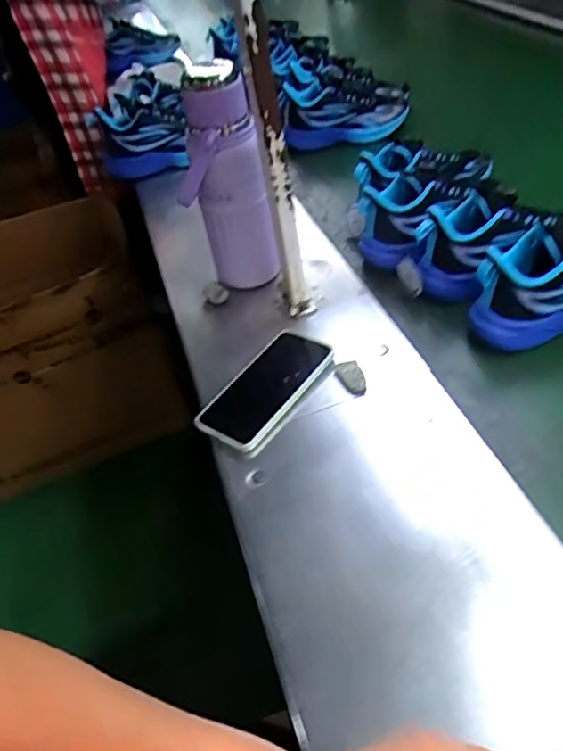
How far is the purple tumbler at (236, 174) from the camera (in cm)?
67.7
